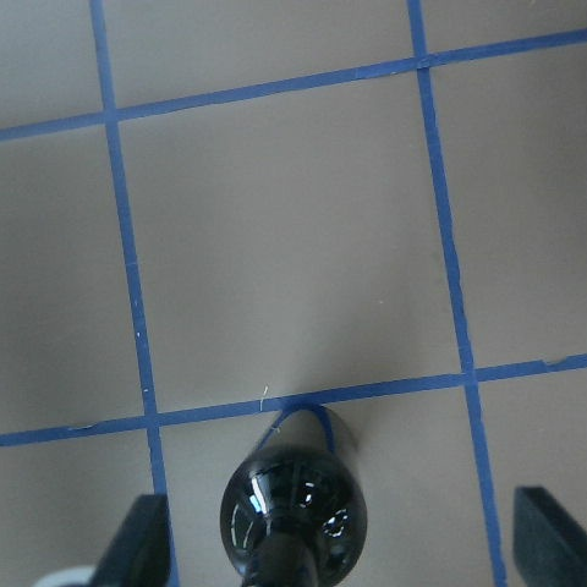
The fingertips will meet the glossy black wine bottle located at (294, 506) after a gripper-frame move of 0.013 meters left, 0.047 meters down and 0.093 meters forward.
